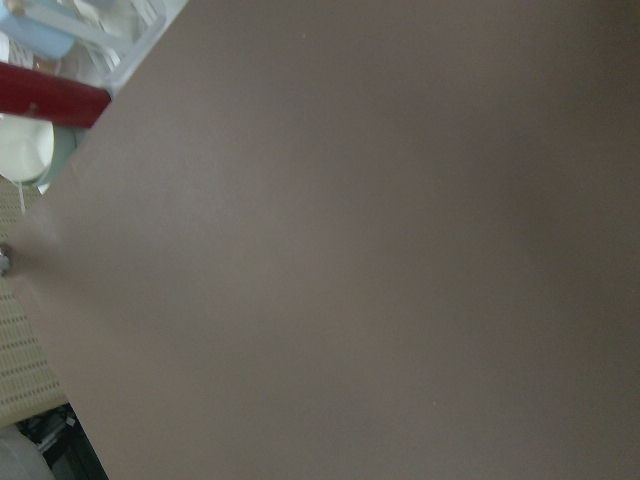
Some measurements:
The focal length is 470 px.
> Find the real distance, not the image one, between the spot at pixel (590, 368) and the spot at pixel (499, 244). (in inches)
My estimate is 4.2 inches.
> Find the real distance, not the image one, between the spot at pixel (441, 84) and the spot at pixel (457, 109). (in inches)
My estimate is 0.9 inches.
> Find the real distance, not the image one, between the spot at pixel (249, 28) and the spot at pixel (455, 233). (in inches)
My estimate is 10.6 inches.
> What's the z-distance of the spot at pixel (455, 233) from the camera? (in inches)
It's 14.2 inches away.
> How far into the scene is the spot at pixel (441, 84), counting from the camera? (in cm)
Roughly 36.0 centimeters.
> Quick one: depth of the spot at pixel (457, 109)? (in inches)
Somewhere near 14.0 inches.
